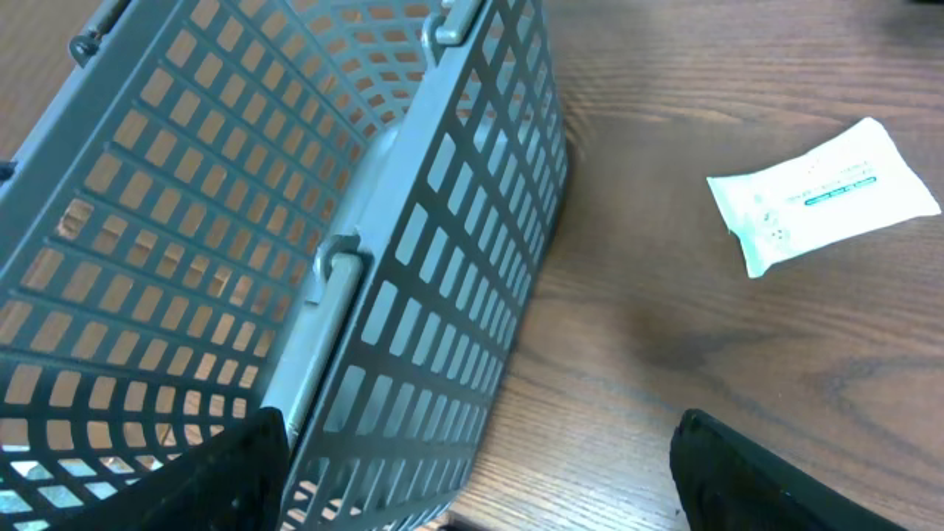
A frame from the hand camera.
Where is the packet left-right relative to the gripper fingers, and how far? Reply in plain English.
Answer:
288 mm to the right to line up with the packet.
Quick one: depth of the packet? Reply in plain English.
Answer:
Roughly 367 mm.
